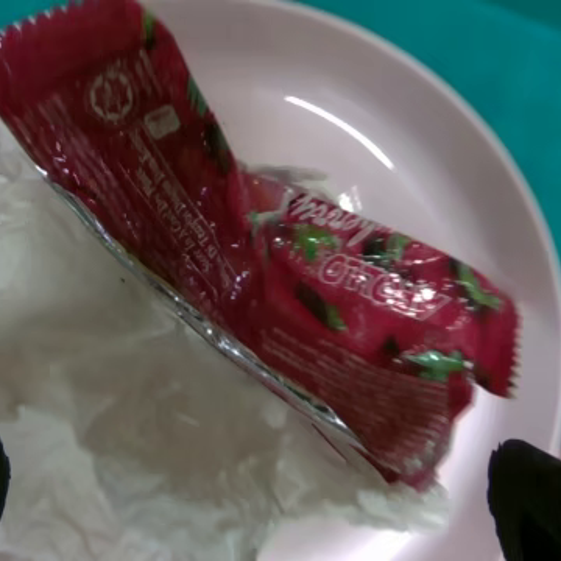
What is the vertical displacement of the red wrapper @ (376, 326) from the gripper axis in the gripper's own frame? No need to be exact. Move 9 mm up.
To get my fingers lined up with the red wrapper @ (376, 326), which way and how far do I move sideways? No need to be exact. I'd say 31 mm right.
